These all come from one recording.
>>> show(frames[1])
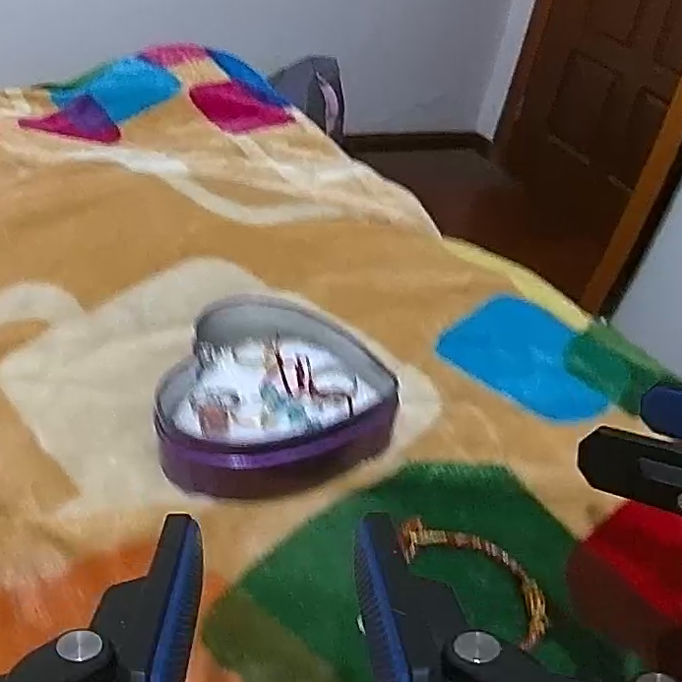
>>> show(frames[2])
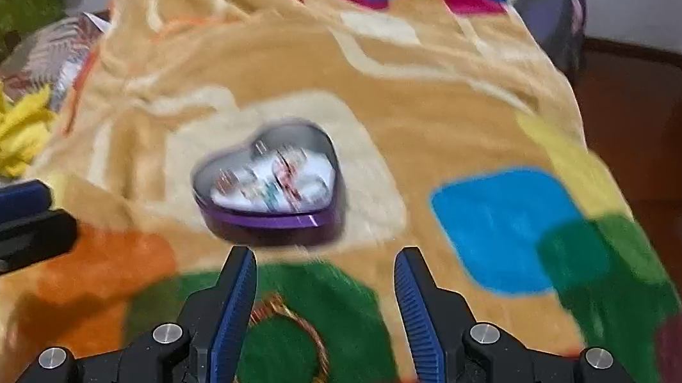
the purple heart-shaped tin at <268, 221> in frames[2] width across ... 3.6 inches
